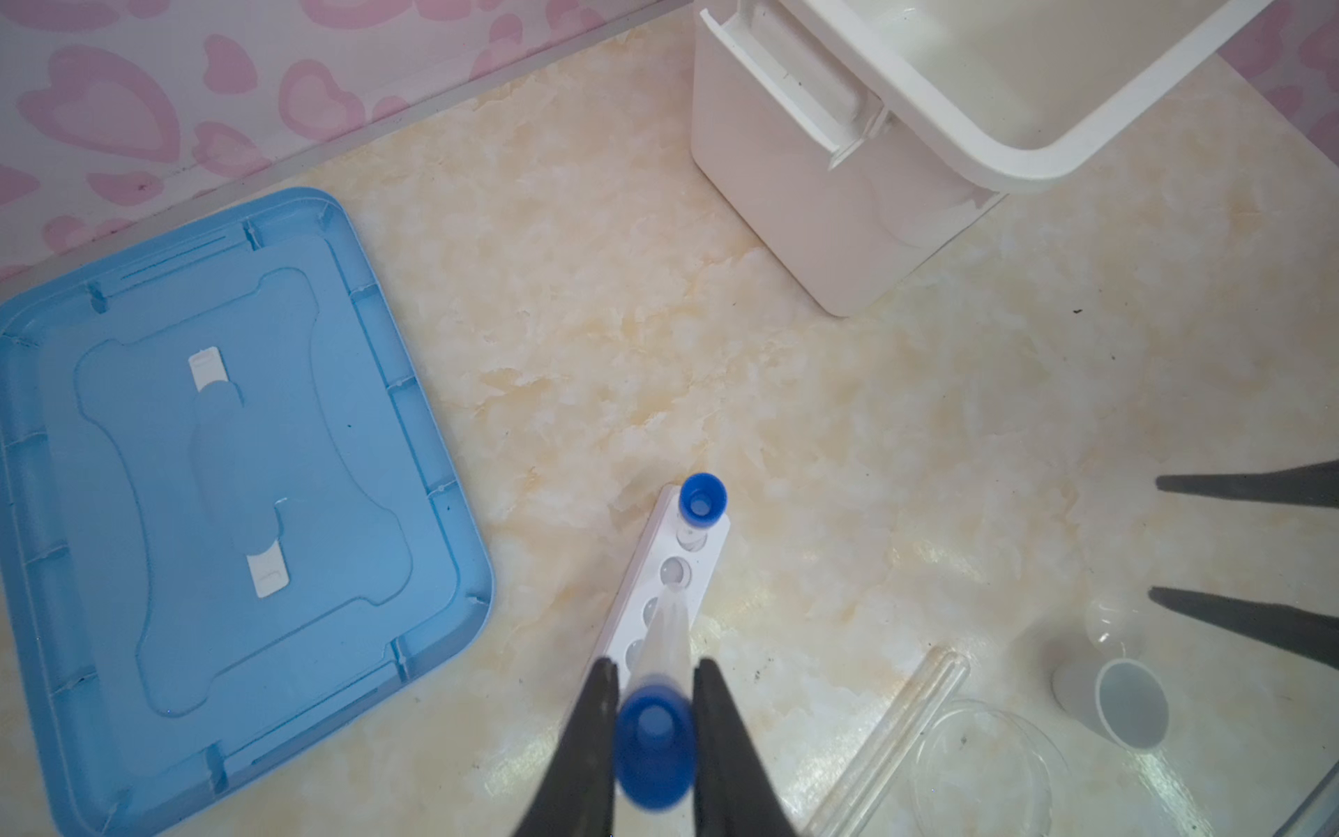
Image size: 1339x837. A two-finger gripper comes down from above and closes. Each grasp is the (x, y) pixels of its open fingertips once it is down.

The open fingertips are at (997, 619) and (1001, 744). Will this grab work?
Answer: No

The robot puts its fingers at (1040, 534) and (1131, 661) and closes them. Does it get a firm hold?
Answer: No

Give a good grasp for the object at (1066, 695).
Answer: [[1084, 632], [1085, 755]]

